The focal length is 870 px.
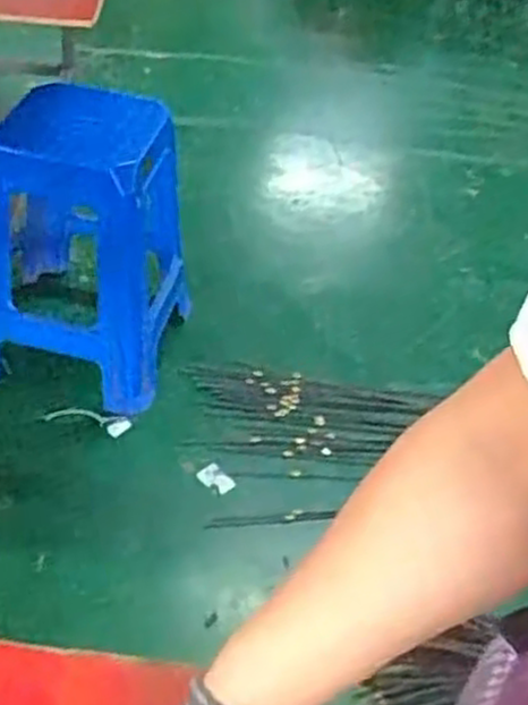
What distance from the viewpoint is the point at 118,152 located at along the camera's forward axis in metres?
1.625

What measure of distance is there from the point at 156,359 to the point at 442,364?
0.656 m

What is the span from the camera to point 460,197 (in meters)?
2.601

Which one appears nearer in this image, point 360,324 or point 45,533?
point 45,533

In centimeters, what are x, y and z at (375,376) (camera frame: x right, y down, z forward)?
(24.9, 5.1, 198.8)

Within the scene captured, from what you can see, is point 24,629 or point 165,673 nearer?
point 165,673

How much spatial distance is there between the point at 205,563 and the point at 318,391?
1.622ft

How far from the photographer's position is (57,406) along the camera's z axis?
179.4 cm

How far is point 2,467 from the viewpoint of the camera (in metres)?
1.678

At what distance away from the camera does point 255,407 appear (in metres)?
1.871

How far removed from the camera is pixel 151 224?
6.078ft

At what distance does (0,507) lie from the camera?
161.7 centimetres

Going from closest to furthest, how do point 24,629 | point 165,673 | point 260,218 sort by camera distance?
point 165,673 < point 24,629 < point 260,218

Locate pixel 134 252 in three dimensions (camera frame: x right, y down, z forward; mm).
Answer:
(-282, -218, 1853)

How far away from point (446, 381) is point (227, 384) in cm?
50.4

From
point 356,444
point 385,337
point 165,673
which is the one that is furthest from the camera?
point 385,337

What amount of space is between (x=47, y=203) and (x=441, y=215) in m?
1.273

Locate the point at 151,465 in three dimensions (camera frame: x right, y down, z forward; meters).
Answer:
(-0.225, 0.221, 1.738)

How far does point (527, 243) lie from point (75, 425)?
4.401 ft

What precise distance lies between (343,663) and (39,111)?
138.8cm

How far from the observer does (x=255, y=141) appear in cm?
284.7

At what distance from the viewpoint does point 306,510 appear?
1.713 metres
